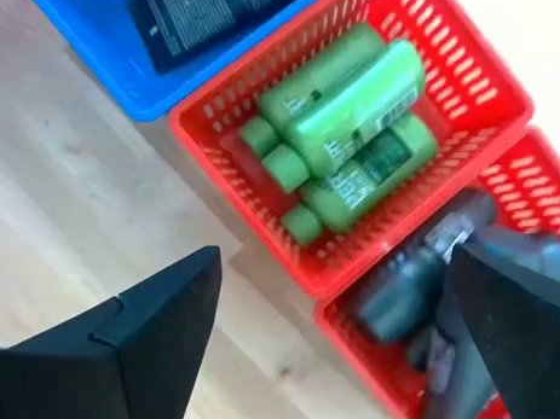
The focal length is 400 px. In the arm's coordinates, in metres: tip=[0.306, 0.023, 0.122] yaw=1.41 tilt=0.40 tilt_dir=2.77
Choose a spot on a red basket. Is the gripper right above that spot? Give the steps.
Red basket: at (474, 110)
Where the gripper would land: (309, 240)
Gap right in the image: about 0.098 m
Gap up in the image: about 0.077 m
Image right, in the arm's axes = (cos(yaw), sin(yaw)) = (cos(1.41), sin(1.41)) = (0.160, 0.987)
Image up, in the arm's axes = (-sin(yaw), cos(yaw)) = (-0.987, 0.160)
Move = gap right * image right + gap up * image up = 0.098 * (0.160, 0.987) + 0.077 * (-0.987, 0.160) = (-0.060, 0.109) m
Goal = tip + move = (0.306, 0.023) + (-0.060, 0.109) = (0.246, 0.132) m
Length of the move = sqrt((-0.060)^2 + 0.109^2) = 0.124 m
Lined up (within 0.02 m)? 0.124 >= 0.02, so no
